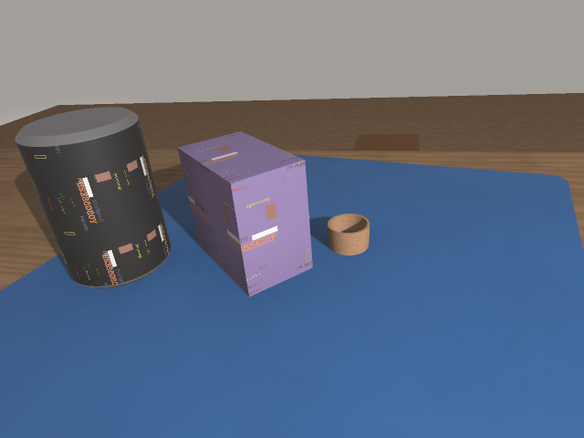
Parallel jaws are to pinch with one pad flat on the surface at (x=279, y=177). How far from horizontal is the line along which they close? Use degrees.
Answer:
0
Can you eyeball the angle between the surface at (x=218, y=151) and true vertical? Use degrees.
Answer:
90
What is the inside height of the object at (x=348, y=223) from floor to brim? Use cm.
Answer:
1.4
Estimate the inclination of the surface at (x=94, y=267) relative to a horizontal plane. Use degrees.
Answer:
90
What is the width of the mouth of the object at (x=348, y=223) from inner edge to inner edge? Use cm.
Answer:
2.7
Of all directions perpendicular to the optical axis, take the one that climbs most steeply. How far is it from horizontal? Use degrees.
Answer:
62
